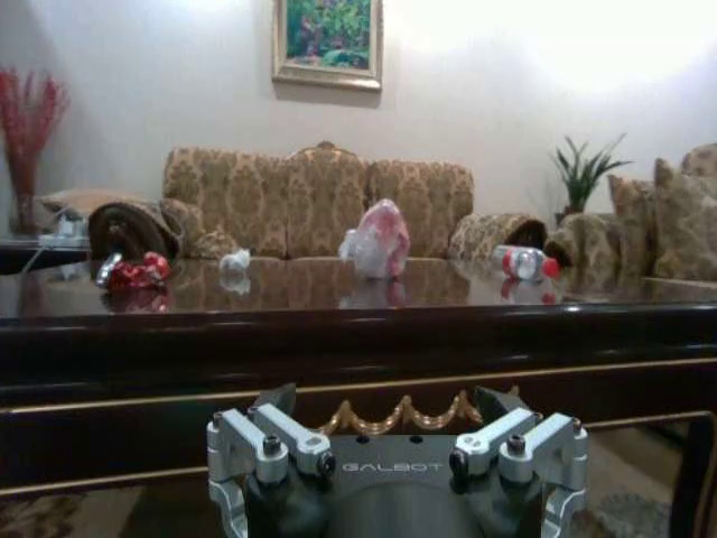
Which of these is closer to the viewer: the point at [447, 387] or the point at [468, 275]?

The point at [447, 387].

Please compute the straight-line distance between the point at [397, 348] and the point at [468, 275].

About 42.2 cm.

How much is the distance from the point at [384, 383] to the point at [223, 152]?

About 198.8 cm.

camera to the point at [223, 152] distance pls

About 226.1 cm.

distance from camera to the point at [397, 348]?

About 62.5 cm.

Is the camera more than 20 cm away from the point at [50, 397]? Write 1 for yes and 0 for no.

1

